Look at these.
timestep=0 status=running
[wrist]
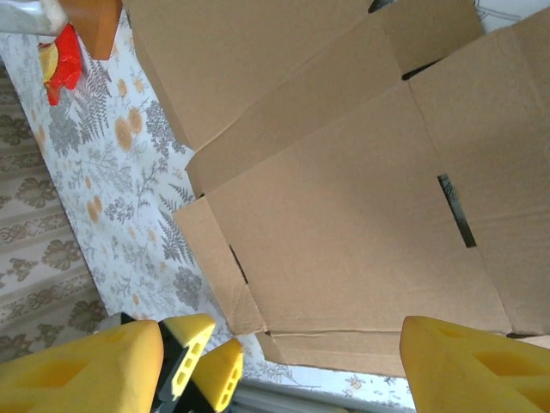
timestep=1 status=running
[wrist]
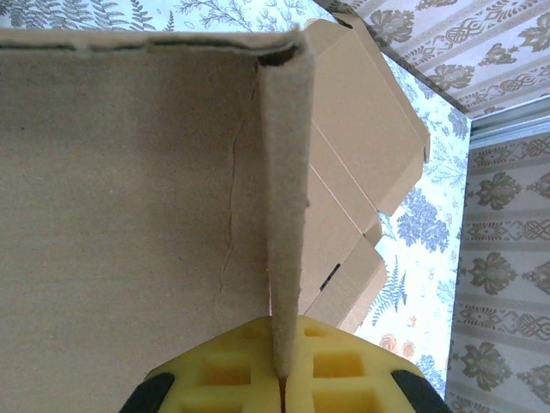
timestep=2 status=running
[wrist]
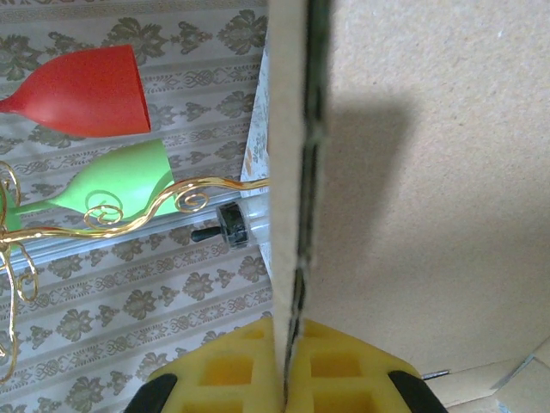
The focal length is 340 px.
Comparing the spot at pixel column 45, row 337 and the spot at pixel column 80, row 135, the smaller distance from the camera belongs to the spot at pixel column 80, row 135.
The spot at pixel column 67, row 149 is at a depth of 51.5cm.
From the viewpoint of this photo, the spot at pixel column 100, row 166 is 33.4cm away.
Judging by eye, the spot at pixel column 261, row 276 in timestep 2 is 83.3cm from the camera.
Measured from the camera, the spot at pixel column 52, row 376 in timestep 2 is 67.8cm away.
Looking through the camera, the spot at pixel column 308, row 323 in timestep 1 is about 8.5cm away.
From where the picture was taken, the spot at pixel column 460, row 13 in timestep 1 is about 41.4cm away.
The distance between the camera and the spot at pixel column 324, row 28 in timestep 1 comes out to 42.4cm.
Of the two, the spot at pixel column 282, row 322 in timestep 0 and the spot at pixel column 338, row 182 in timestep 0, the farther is the spot at pixel column 282, row 322 in timestep 0.
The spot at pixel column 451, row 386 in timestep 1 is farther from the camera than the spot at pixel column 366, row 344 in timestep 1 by 45.6cm.
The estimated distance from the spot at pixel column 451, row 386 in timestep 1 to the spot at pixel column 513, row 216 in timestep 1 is 29.0cm.
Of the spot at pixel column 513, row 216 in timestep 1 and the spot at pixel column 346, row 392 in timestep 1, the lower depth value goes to the spot at pixel column 346, row 392 in timestep 1.
